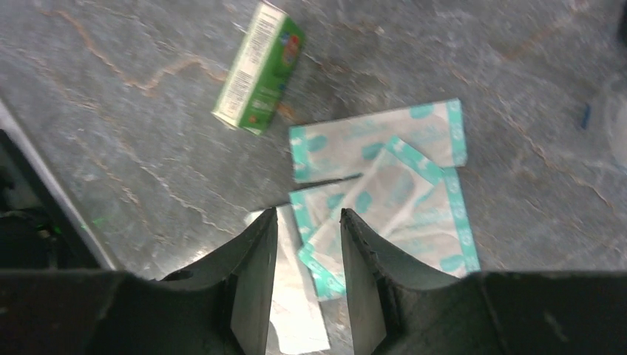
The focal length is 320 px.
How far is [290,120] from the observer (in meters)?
0.181

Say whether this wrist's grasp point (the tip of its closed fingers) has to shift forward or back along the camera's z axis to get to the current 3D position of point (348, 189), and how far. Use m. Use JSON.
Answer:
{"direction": "forward", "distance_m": 0.022}

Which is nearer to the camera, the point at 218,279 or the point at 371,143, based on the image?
the point at 218,279

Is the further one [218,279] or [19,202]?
[19,202]

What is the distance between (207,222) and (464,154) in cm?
15.4

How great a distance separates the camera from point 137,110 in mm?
211

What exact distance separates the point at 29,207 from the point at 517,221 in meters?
0.324

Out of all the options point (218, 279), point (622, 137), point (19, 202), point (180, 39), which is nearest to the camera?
point (218, 279)

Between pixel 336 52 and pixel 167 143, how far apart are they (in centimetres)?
12.1

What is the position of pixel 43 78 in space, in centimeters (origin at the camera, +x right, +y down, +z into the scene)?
(-19.8, -7.4, 23.4)

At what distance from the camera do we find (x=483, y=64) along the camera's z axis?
0.150 m

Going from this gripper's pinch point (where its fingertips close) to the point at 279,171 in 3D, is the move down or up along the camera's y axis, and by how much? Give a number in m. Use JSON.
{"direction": "up", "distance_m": 0.021}

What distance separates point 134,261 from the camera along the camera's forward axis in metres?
0.224

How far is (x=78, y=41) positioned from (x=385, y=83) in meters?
0.214

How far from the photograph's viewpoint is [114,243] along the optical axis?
228mm

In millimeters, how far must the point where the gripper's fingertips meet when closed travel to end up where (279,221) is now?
40

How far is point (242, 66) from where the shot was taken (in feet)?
0.489

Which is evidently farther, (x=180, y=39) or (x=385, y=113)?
(x=180, y=39)

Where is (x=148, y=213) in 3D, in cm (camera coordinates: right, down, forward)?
(-11.1, 2.4, 21.6)

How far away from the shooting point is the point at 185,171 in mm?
205

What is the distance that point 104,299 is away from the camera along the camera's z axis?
3.3 cm

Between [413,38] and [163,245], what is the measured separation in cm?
19.8

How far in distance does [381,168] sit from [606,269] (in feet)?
0.361

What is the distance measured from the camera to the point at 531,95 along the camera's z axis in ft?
0.477

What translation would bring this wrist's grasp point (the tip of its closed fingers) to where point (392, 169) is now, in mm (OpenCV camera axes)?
(42, -21, 8)

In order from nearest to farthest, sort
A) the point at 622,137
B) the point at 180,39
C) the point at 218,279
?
the point at 218,279
the point at 622,137
the point at 180,39

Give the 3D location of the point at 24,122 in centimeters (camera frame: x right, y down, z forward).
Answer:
(-22.1, -4.3, 24.3)
